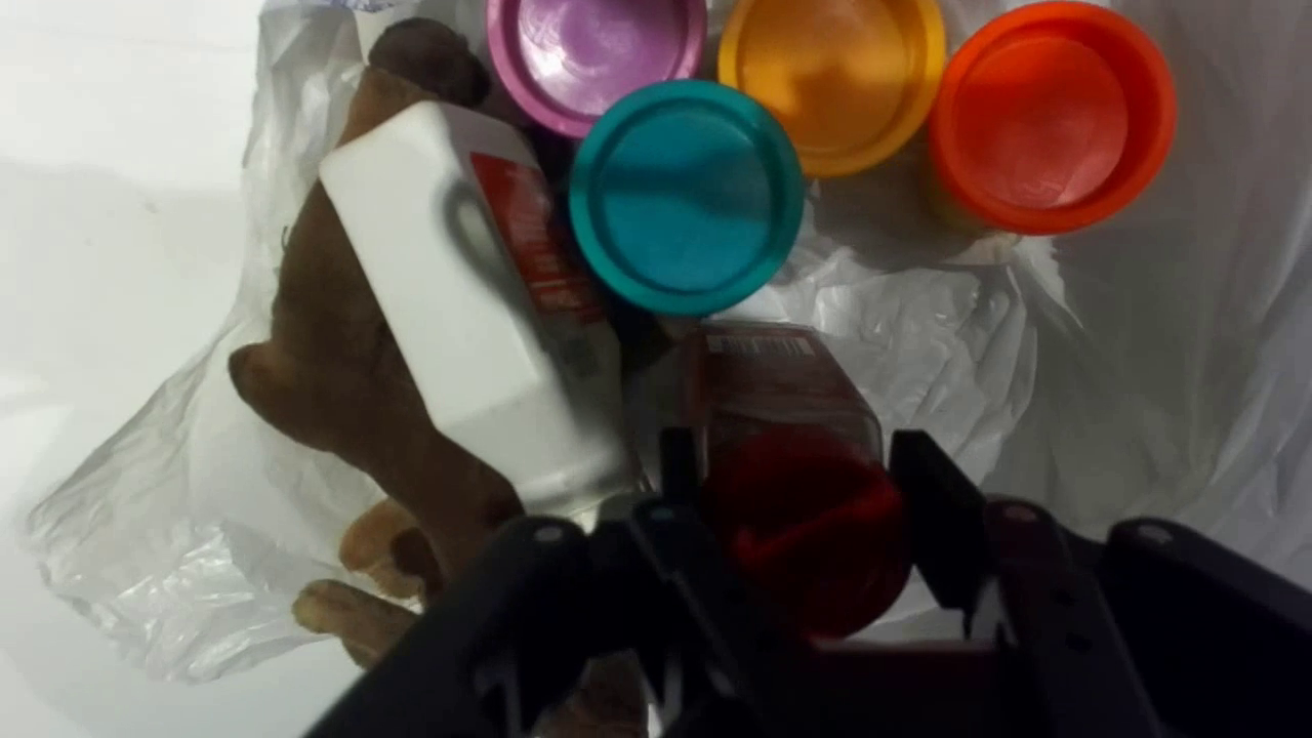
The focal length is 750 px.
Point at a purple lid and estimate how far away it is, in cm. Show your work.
Location: (599, 50)
Opposite edges: (493, 70), (698, 70)
Size in the image = 698 - 493 = 205 px
Actual size ~ 4.8 cm
Depth = focal length * actual size / size in the image = 750 * 4.8 / 205 = 17.6 cm
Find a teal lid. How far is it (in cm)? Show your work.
Location: (685, 197)
Opposite edges: (603, 280), (769, 114)
Size in the image = sqrt((769 - 603)**2 + (280 - 114)**2) = 235 px
Actual size ~ 4.9 cm
Depth = focal length * actual size / size in the image = 750 * 4.9 / 235 = 15.6 cm
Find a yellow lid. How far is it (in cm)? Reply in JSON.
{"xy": [831, 76], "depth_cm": 17.3}
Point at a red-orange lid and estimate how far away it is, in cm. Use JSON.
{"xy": [1056, 117], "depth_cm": 17.2}
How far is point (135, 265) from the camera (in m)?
0.26
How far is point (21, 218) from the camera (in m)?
0.26
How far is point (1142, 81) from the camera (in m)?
0.17
